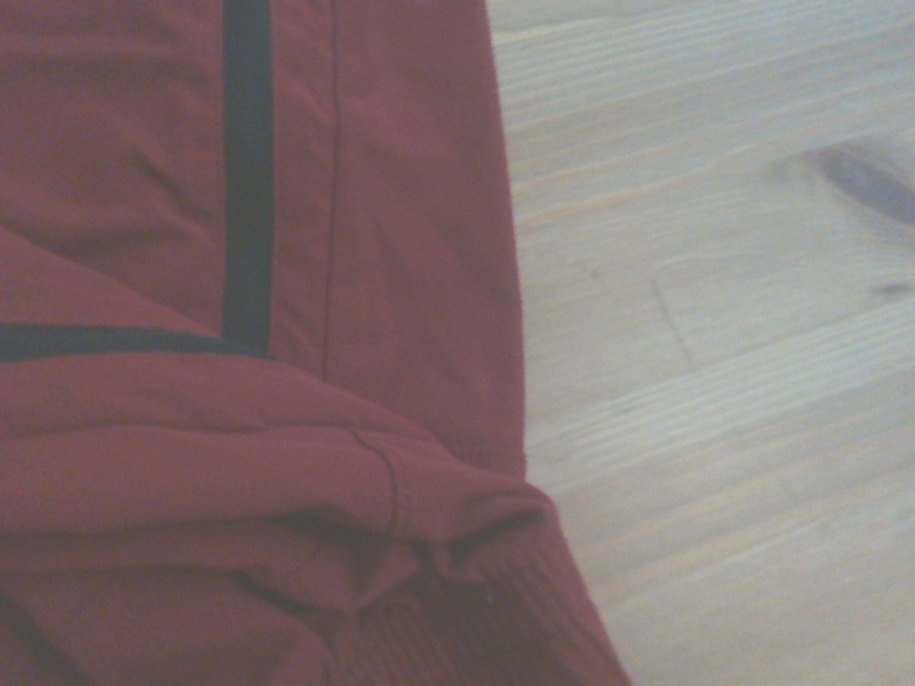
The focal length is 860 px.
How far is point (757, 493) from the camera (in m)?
0.22
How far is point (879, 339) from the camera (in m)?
0.24
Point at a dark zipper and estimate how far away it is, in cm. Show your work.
Pixel: (259, 150)
Opposite edges: (225, 175), (273, 175)
Apparent size = 273 − 225 = 48 px
True size ≈ 1.1 cm
Depth = focal length × true size / apparent size = 860 × 1.1 / 48 = 19.7 cm
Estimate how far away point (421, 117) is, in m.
0.22
